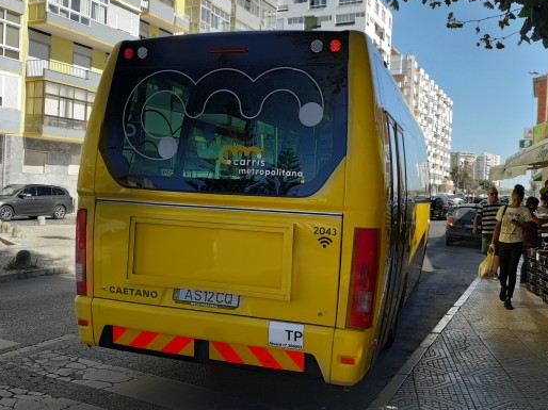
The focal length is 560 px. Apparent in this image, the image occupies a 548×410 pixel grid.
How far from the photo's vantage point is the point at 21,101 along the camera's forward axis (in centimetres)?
3091

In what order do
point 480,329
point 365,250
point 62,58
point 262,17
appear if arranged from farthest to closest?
point 262,17, point 62,58, point 480,329, point 365,250

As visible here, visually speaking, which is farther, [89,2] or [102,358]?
[89,2]

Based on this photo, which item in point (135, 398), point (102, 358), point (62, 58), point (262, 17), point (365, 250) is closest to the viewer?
point (365, 250)

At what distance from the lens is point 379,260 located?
3874 mm

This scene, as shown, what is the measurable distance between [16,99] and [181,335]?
2985cm

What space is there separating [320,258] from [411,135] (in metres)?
4.45

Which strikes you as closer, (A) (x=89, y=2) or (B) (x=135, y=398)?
(B) (x=135, y=398)

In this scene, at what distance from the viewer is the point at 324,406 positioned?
4.76 metres

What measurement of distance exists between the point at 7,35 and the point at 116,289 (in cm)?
2943

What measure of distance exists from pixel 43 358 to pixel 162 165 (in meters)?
2.59

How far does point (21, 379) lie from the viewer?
491 centimetres

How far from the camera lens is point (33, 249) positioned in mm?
13560

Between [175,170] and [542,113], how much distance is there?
58.4 meters

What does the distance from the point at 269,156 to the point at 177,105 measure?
2.85 feet

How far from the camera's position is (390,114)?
5.05m

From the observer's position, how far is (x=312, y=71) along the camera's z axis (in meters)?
4.10

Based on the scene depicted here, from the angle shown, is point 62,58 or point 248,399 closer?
point 248,399

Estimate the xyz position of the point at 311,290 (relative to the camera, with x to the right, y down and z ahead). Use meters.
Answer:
(0.26, 0.59, 3.90)

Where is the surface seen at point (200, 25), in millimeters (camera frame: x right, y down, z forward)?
(-5873, -14484, 45211)

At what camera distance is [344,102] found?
157 inches

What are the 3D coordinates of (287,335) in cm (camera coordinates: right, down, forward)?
(9, 91, 390)

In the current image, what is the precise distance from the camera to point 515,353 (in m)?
6.29
